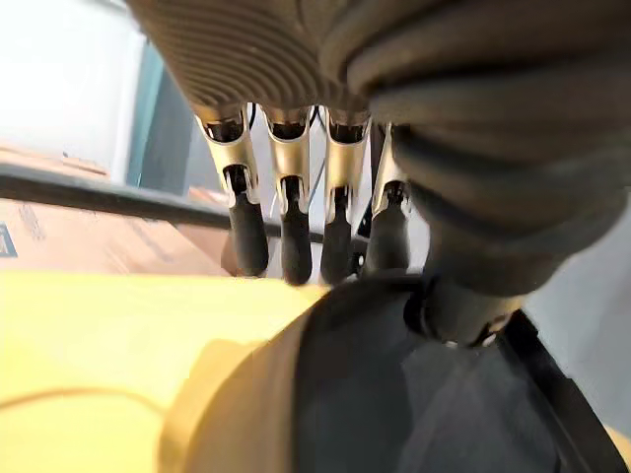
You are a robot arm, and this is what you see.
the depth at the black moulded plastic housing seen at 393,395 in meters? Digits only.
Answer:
0.102
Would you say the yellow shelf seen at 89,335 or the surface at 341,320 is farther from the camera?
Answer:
yellow shelf seen at 89,335
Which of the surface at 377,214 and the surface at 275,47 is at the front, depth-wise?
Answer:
surface at 275,47
